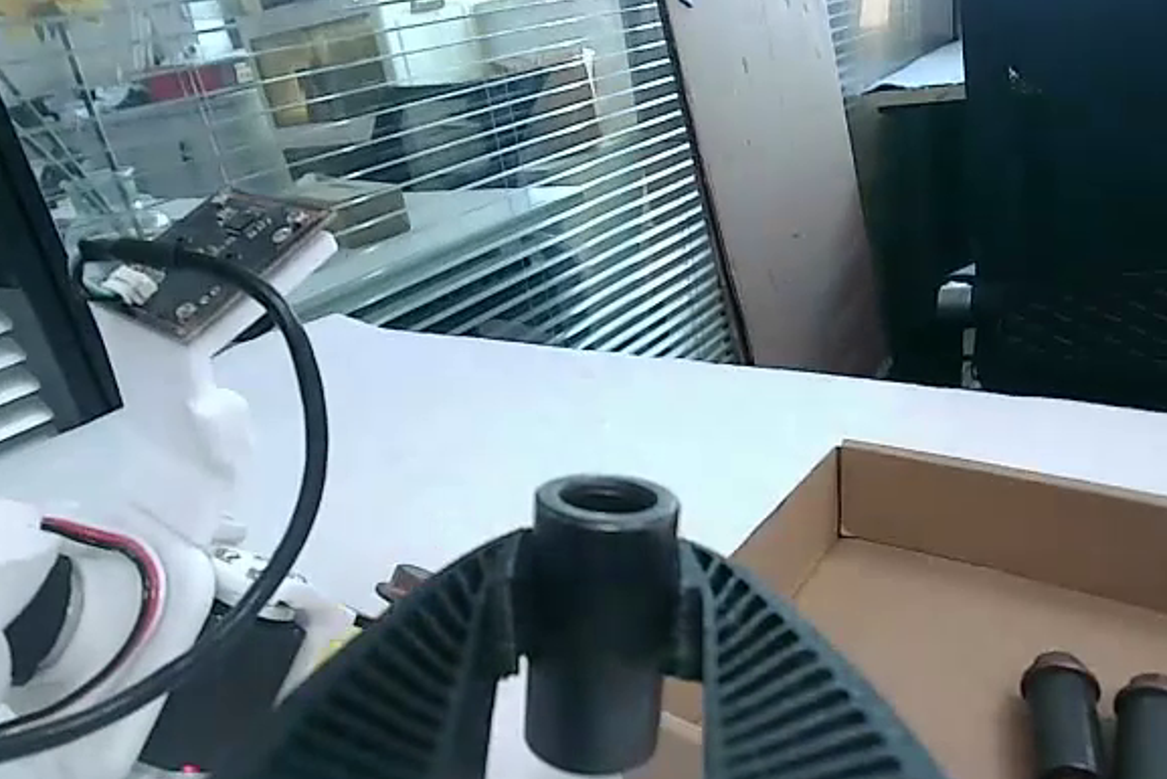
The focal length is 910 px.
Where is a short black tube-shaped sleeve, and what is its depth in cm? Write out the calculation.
Position in the image: (605, 695)
Endpoints: (529, 623), (677, 629)
Size in pixels = √((677 − 529)² + (629 − 623)²) = 148 px
Real size ≈ 2.0 cm
Depth = focal length × real size / size in pixels = 910 × 2.0 / 148 = 12.3 cm
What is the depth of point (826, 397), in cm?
45.0
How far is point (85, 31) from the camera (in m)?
0.673
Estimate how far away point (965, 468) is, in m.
0.314
